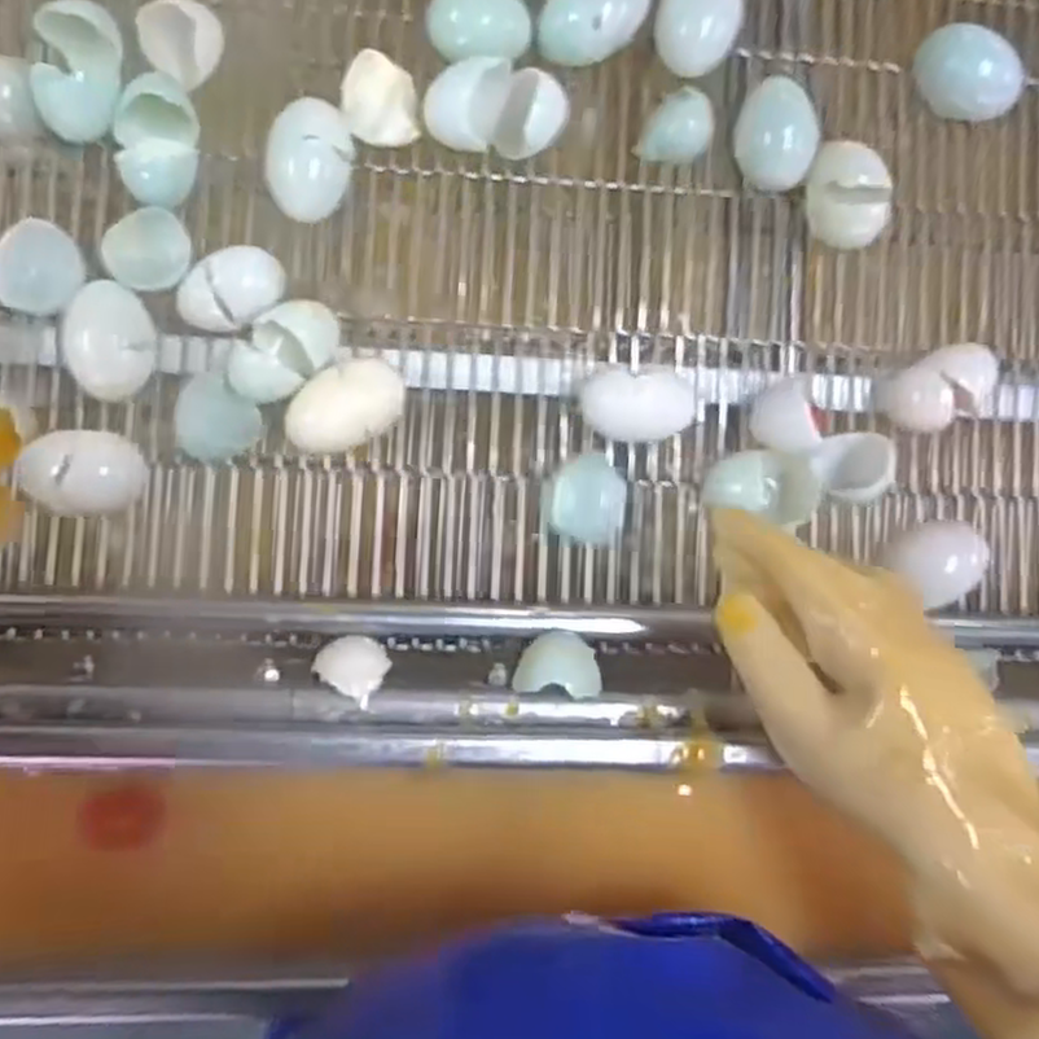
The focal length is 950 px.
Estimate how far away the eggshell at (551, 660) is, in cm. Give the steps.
Opposite edges: (511, 681), (602, 681)
Actual size: about 4.6 cm
Size in pixels = 602 - 511 = 91 px
Distance from the camera = focal length * actual size / size in pixels = 950 * 4.6 / 91 = 48.0 cm
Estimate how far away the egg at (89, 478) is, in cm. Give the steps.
Opposite edges: (13, 473), (149, 473)
Actual size: about 6.8 cm
Size in pixels = 149 - 13 = 136 px
Distance from the camera = focal length * actual size / size in pixels = 950 * 6.8 / 136 = 47.5 cm
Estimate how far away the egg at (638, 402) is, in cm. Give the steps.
Opposite edges: (578, 406), (699, 406)
Actual size: about 6.4 cm
Size in pixels = 699 - 578 = 121 px
Distance from the camera = focal length * actual size / size in pixels = 950 * 6.4 / 121 = 50.2 cm
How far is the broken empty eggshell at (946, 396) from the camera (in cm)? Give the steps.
Opposite edges: (878, 411), (999, 364)
Actual size: about 7.3 cm
Size in pixels = sqrt((999 - 878)^2 + (411 - 364)^2) = 130 px
Distance from the camera = focal length * actual size / size in pixels = 950 * 7.3 / 130 = 53.3 cm
